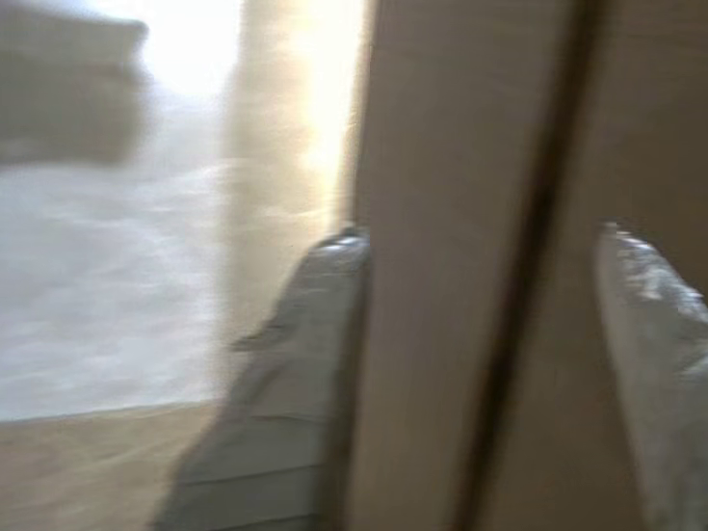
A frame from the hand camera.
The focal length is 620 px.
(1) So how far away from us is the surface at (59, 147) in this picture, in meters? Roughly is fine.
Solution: 0.67 meters
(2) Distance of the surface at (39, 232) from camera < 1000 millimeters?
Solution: Yes
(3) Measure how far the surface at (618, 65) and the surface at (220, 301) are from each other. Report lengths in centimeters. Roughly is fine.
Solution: 62 centimeters
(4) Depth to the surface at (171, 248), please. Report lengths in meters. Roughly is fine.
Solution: 0.75 meters
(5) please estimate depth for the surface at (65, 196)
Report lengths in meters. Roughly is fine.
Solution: 0.69 meters
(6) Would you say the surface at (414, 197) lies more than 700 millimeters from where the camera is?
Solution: No
